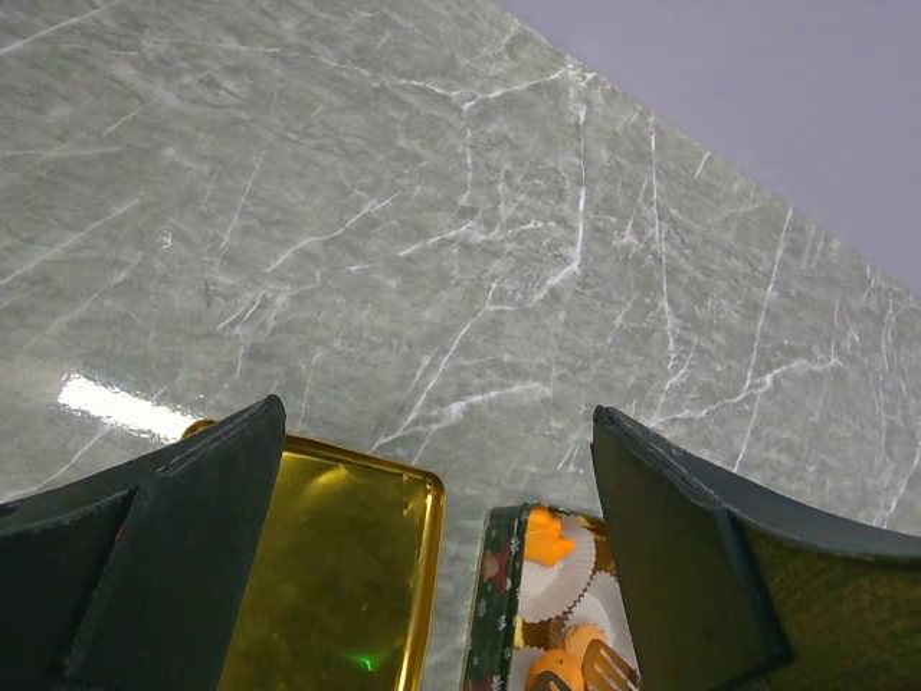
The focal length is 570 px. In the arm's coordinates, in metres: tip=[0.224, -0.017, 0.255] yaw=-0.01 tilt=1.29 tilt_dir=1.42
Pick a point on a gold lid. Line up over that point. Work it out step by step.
Gold lid: at (333, 575)
Where the gripper would land: (273, 501)
Error right in the image: about 0.042 m
Error up in the image: about -0.043 m
Image right, in the arm's axes = (cos(yaw), sin(yaw)) = (cos(-0.01), sin(-0.01)) = (1.000, -0.010)
Image up, in the arm's axes = (-sin(yaw), cos(yaw)) = (0.010, 1.000)
Move = error right * image right + error up * image up = 0.042 * (1.000, -0.010) + (-0.043) * (0.010, 1.000) = (0.042, -0.043) m
New position = tip + move = (0.224, -0.017) + (0.042, -0.043) = (0.266, -0.060) m
Distance to move = sqrt(0.042^2 + (-0.043)^2) = 0.060 m
Already lined up (within 0.02 m)? 0.060 >= 0.02, so no
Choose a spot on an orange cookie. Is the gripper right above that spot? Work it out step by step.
Orange cookie: at (556, 665)
Where the gripper would land: (273, 501)
Error right in the image: about 0.193 m
Error up in the image: about -0.098 m
Image right, in the arm's axes = (cos(yaw), sin(yaw)) = (cos(-0.01), sin(-0.01)) = (1.000, -0.010)
Image up, in the arm's axes = (-sin(yaw), cos(yaw)) = (0.010, 1.000)
Move = error right * image right + error up * image up = 0.193 * (1.000, -0.010) + (-0.098) * (0.010, 1.000) = (0.192, -0.100) m
New position = tip + move = (0.224, -0.017) + (0.192, -0.100) = (0.416, -0.117) m
Distance to move = sqrt(0.192^2 + (-0.100)^2) = 0.216 m
Lined up (within 0.02 m)? 0.216 >= 0.02, so no
